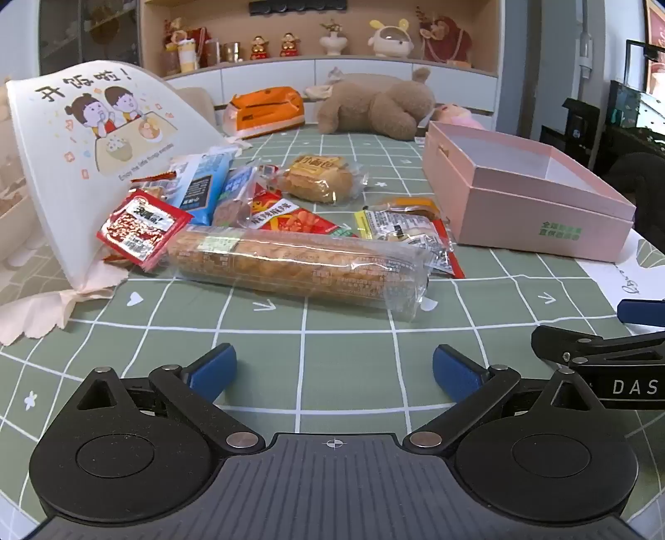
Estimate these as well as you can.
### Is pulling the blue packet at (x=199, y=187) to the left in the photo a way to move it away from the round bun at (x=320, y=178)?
yes

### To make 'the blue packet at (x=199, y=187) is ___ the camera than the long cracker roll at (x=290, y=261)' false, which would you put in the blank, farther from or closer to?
closer to

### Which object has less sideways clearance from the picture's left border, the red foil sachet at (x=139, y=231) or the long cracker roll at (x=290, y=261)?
the red foil sachet

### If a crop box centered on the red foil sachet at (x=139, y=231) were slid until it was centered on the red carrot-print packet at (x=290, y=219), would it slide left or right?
right

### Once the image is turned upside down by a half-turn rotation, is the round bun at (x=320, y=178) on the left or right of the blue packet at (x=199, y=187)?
left

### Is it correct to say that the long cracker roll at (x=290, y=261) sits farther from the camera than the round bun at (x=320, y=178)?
no

